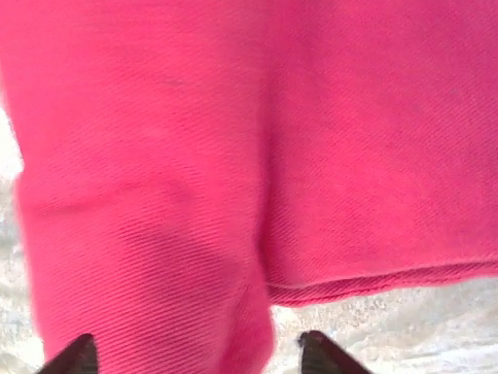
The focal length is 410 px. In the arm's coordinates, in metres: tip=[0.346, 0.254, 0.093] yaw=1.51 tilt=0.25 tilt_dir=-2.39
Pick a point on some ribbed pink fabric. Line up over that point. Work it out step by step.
Ribbed pink fabric: pixel (251, 133)
Where the gripper would land: (216, 295)
Gap right in the picture: about 0.008 m
Gap up in the picture: about 0.047 m
Picture right, in the arm's axes = (cos(yaw), sin(yaw)) = (cos(1.51), sin(1.51)) = (0.061, 0.998)
Picture up, in the arm's axes = (-sin(yaw), cos(yaw)) = (-0.998, 0.061)
Move = gap right * picture right + gap up * picture up = 0.008 * (0.061, 0.998) + 0.047 * (-0.998, 0.061) = (-0.046, 0.011) m
Goal = tip + move = (0.346, 0.254) + (-0.046, 0.011) = (0.300, 0.265) m
Distance to move = sqrt((-0.046)^2 + 0.011^2) = 0.047 m
Lined up already (within 0.02 m)? 0.047 >= 0.02, so no
